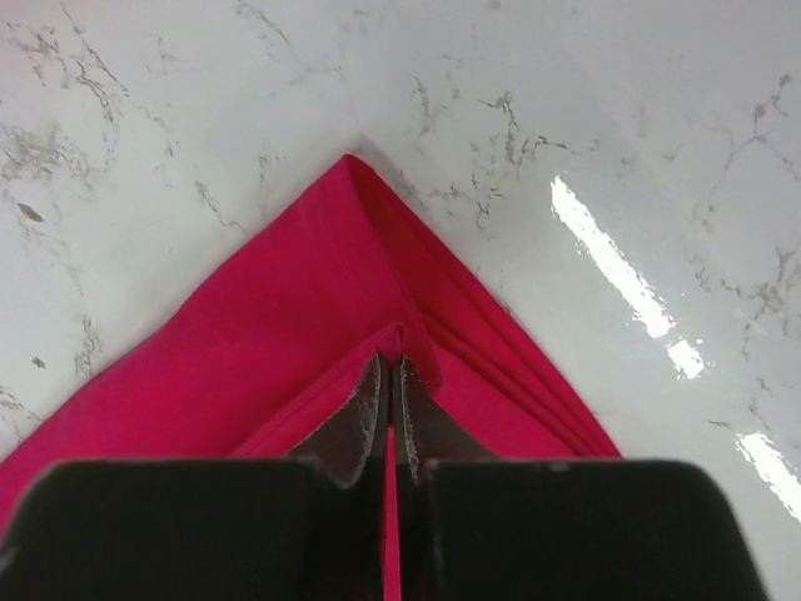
(1) which direction does the red cloth at 346,281 need to be dragged to reach the marble at 598,150, right or left?
Solution: Right
(2) In the image, is the red cloth at 346,281 up or down from the marble at 598,150?
Solution: Down
